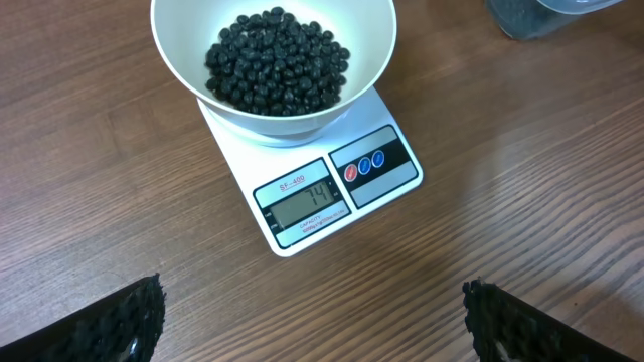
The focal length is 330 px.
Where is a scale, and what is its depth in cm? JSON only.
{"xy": [318, 177], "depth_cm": 28.0}
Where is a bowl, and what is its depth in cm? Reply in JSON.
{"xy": [188, 20], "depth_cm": 25.1}
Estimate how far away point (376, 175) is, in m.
0.290
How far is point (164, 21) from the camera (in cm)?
21.9
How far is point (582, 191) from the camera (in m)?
0.332
